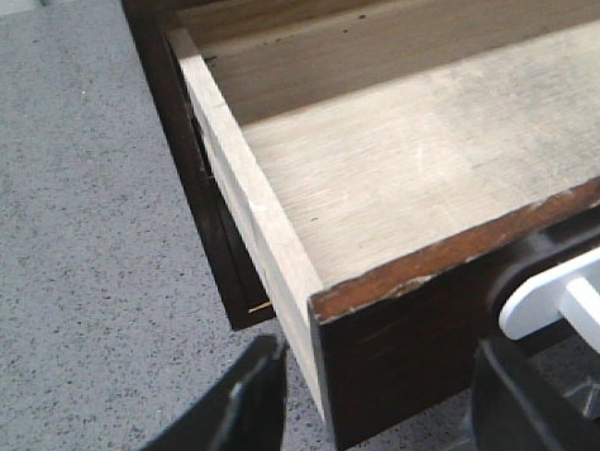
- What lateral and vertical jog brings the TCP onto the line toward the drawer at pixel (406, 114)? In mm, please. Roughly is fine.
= 17 to the right, 1 up
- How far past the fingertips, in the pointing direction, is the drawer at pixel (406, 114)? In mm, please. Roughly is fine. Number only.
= 224
